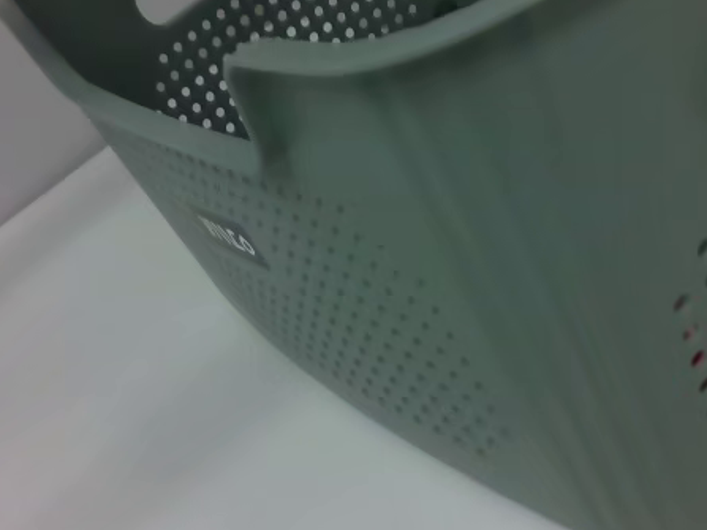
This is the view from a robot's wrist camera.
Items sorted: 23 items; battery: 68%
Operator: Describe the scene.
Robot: A grey-green plastic basket with rows of small holes fills much of the view, seen at a tilt. It has a small dark label with light lettering on its side, and the area around it is plain and whitish.
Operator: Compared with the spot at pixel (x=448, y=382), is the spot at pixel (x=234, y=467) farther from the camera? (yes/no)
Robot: Yes.
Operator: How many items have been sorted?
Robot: 23 items
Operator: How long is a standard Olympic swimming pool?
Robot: A standard Olympic swimming pool is 50 metres long.
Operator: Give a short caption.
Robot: Close-up of a grey-green perforated basket
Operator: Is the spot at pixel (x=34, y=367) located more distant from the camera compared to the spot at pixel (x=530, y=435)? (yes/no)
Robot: Yes.
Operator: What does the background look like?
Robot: Plain, smooth and whitish
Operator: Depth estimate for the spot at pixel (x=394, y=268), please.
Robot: ~25.4 cm.
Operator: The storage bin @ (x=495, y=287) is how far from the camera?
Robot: ~22.6 cm.
